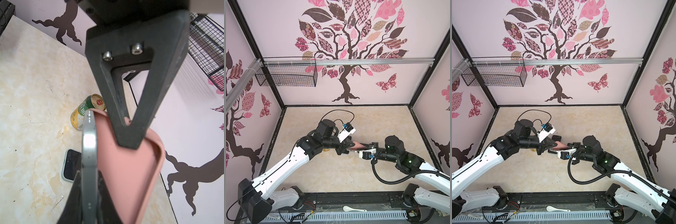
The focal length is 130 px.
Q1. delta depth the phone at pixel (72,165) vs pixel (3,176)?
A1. 10.6 centimeters

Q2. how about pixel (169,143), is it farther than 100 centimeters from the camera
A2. no

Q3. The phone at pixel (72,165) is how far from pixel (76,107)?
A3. 18.9 centimeters

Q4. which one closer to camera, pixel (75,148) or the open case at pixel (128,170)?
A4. the open case at pixel (128,170)

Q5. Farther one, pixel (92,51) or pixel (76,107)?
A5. pixel (76,107)

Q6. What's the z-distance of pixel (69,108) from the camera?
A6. 41.0 centimeters

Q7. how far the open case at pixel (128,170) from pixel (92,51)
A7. 9.0 centimeters

